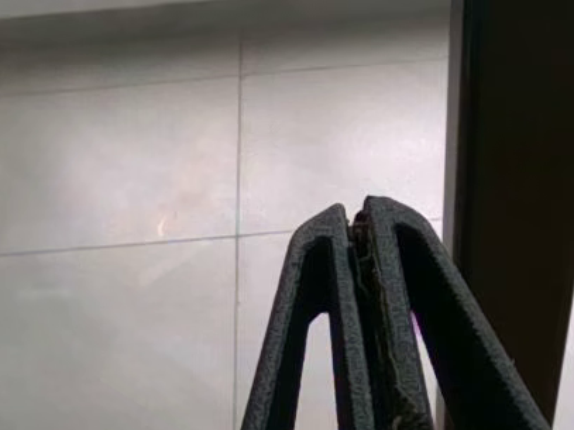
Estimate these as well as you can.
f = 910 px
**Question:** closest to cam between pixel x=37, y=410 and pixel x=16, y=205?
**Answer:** Pixel x=37, y=410

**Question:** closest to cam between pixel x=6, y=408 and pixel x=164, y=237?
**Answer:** Pixel x=6, y=408

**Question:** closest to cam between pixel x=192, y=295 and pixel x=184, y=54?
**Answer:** Pixel x=192, y=295

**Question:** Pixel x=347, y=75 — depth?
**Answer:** Approx. 6.2 feet

